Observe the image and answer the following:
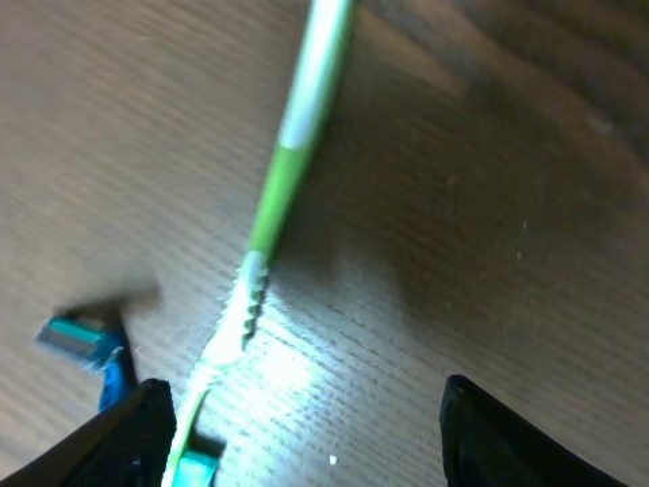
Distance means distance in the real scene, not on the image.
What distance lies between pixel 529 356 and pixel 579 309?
0.020 meters

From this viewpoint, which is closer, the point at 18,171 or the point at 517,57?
the point at 517,57

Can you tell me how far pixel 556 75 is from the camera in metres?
0.124

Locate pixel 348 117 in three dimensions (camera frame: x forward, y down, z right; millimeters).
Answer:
(132, -38, 7)

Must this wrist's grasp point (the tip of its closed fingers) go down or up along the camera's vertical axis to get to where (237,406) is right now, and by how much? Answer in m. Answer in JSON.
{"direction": "down", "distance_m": 0.023}

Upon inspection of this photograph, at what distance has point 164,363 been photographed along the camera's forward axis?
5.99 inches

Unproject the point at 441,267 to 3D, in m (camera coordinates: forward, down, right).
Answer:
(0.136, 0.007, 0.035)

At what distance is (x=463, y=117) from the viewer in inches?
5.06

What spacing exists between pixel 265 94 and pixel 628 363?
13.4 cm

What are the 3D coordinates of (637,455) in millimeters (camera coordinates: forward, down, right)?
(138, 64, 94)

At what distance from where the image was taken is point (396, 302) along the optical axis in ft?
0.457

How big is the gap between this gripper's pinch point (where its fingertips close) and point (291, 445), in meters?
0.067

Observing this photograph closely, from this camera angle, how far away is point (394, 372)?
0.469ft

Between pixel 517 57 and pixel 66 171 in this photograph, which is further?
pixel 66 171

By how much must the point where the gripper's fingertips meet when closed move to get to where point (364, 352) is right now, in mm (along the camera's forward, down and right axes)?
(48, 1, 20)

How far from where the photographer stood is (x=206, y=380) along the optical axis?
0.151 m

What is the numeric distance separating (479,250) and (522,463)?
79 millimetres

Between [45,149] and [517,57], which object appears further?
[45,149]

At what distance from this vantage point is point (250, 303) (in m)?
0.140

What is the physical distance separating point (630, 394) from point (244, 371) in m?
0.119

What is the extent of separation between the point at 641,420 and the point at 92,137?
19.4 centimetres

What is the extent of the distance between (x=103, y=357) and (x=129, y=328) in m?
0.017

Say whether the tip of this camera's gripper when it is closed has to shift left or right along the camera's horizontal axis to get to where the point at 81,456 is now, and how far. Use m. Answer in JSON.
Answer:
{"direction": "left", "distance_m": 0.027}

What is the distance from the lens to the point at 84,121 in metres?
0.142

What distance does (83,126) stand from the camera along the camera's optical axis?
0.143 meters
